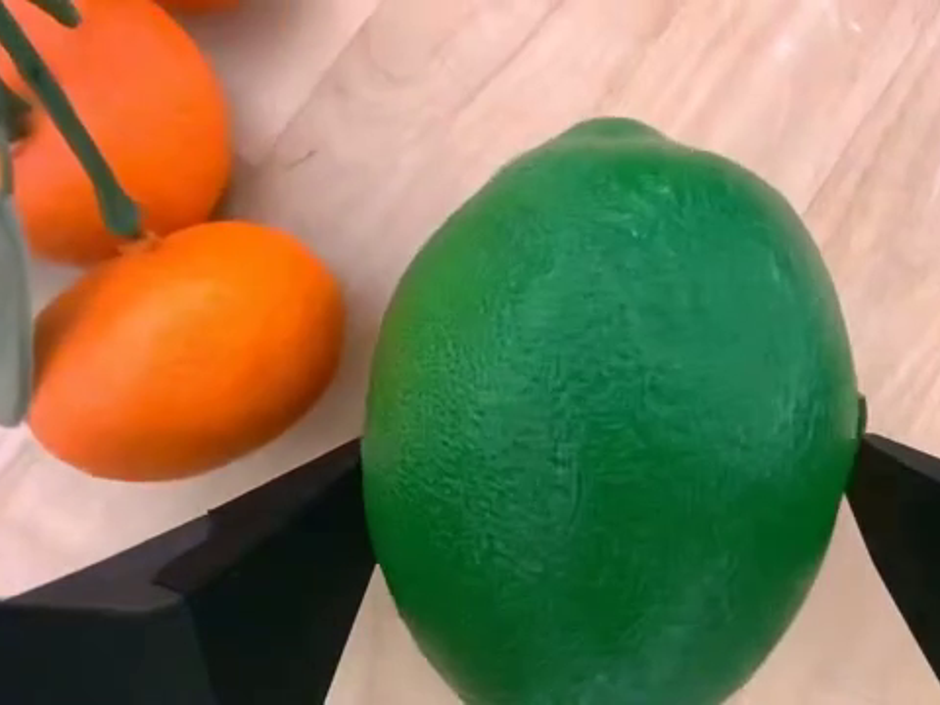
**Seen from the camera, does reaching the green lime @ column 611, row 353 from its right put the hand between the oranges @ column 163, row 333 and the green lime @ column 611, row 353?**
No

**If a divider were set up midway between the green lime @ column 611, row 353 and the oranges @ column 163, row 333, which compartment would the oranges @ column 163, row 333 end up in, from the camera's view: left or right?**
Left

